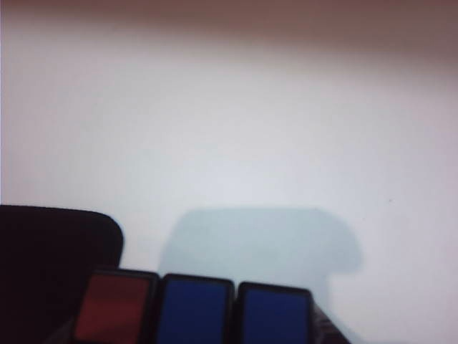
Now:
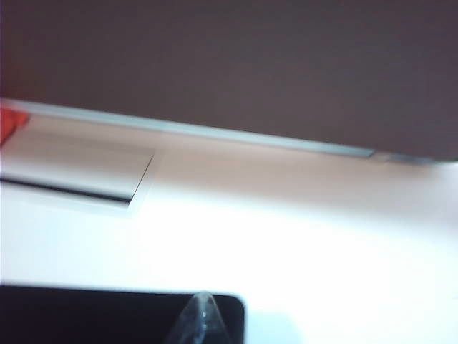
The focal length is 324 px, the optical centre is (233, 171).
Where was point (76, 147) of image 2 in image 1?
out of view
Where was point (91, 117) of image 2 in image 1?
out of view
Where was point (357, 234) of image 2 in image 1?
[392, 98]
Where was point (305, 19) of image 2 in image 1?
out of view
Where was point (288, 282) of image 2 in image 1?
[229, 192]
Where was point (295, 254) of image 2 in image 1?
[252, 135]
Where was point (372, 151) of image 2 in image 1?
out of view
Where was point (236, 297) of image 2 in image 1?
[106, 222]
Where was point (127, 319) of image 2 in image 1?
out of view
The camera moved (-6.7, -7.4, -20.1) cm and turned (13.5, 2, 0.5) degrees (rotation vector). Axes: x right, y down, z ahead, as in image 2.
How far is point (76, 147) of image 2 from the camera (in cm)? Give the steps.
Match in image 1: out of view, so can't triangulate
Estimated depth ≈ 48.8 cm
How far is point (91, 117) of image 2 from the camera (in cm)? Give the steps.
Match in image 1: out of view, so can't triangulate
Estimated depth ≈ 52.3 cm
